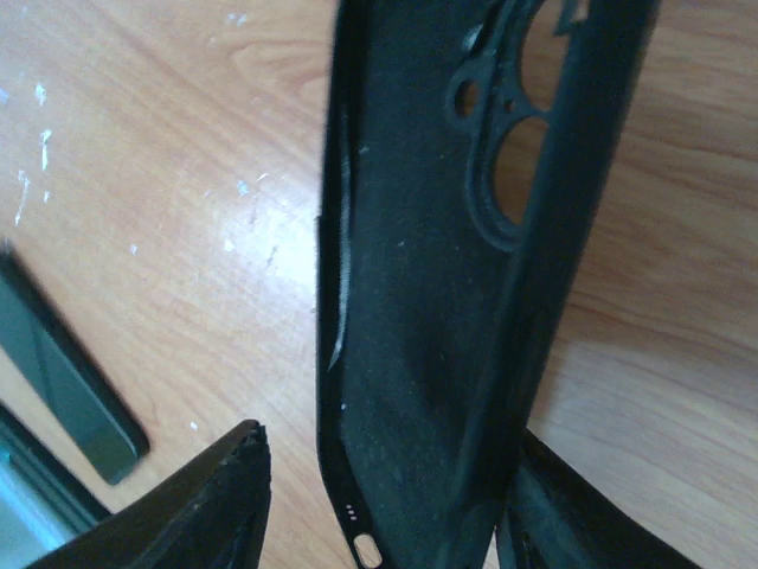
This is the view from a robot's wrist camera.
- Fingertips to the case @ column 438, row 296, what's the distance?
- Around 3.5 centimeters, I'd say.
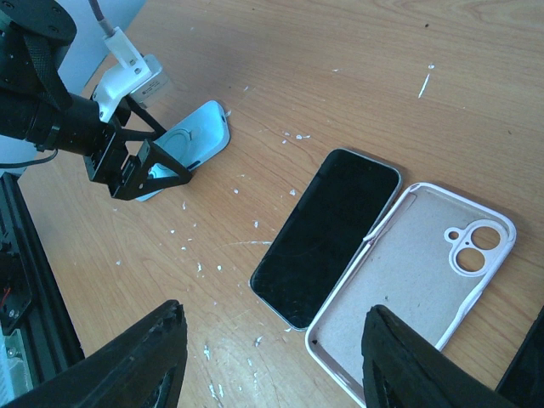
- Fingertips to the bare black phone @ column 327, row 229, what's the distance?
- Around 18.0 centimeters, I'd say.
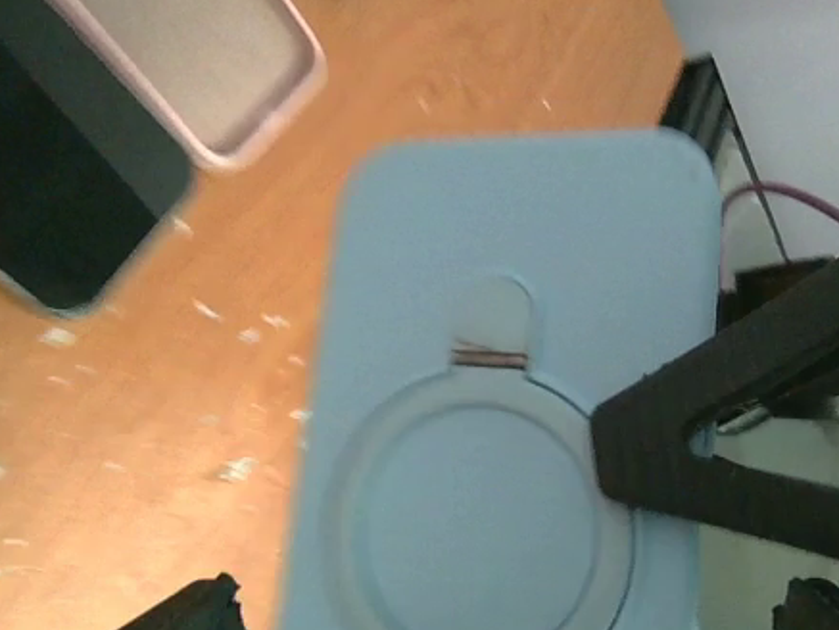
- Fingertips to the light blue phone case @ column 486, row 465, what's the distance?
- Around 3.7 centimeters, I'd say.
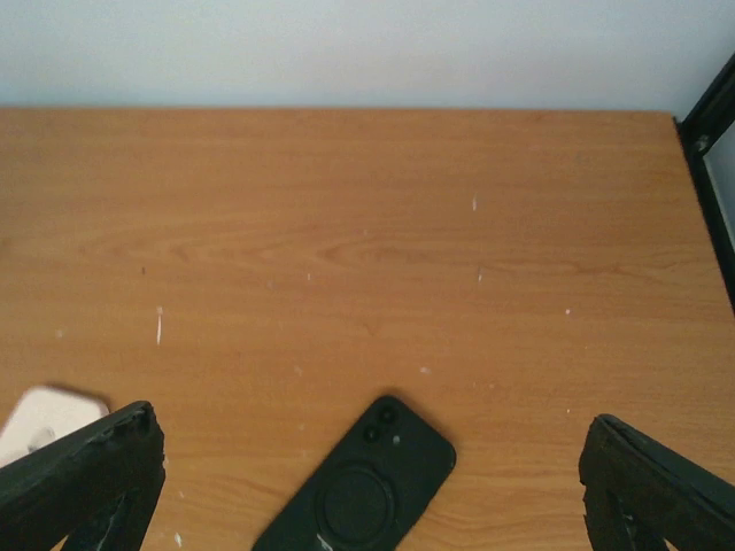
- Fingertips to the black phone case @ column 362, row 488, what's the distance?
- Around 25.0 centimeters, I'd say.
